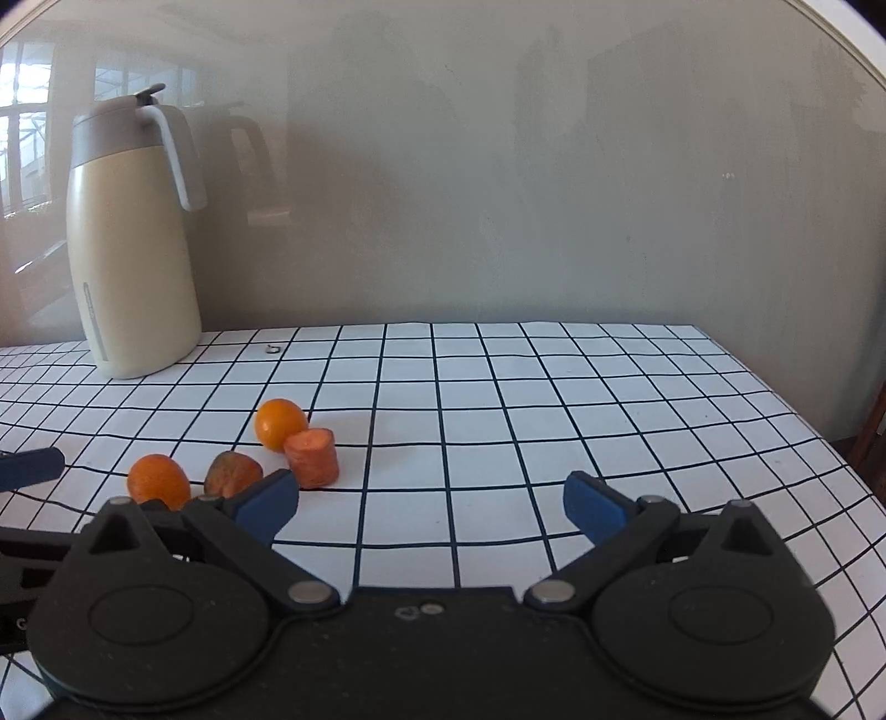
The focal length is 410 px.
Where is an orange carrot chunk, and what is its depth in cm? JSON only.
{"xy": [309, 451], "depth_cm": 22.6}
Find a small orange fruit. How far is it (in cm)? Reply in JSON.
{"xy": [281, 418], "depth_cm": 24.4}
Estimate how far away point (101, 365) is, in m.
0.322
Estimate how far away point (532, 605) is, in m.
0.054
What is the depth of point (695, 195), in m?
0.394
